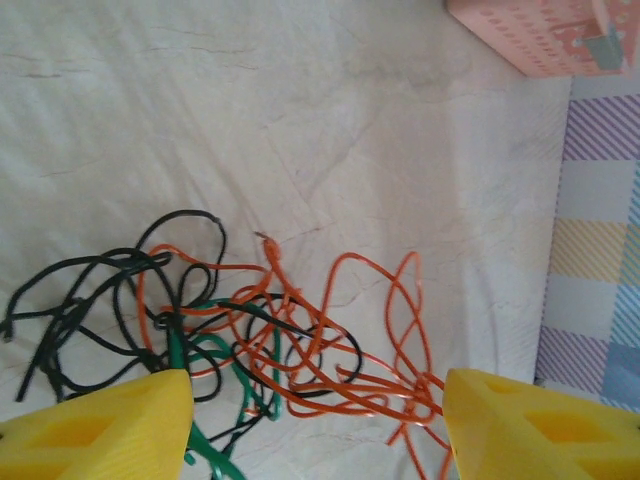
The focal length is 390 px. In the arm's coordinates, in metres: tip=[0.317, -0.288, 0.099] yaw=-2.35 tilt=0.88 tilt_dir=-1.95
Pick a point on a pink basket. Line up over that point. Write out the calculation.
Pink basket: at (550, 37)
Going straight down, the gripper lands at: (169, 322)
Offset right in the image ≈ 0.263 m
Offset up in the image ≈ 0.148 m
Image right, in the arm's axes = (cos(yaw), sin(yaw)) = (cos(-2.35), sin(-2.35)) = (-0.703, -0.711)
Image up, in the arm's axes = (-sin(yaw), cos(yaw)) = (0.711, -0.703)
Move = offset right × image right + offset up × image up = 0.263 × (-0.703, -0.711) + 0.148 × (0.711, -0.703) = (-0.080, -0.291) m
Target = tip + move = (0.317, -0.288) + (-0.080, -0.291) = (0.237, -0.579) m
Distance to move = √((-0.080)² + (-0.291)²) = 0.302 m
Lined up before moving (within 0.02 m)? 0.302 ≥ 0.02, so no
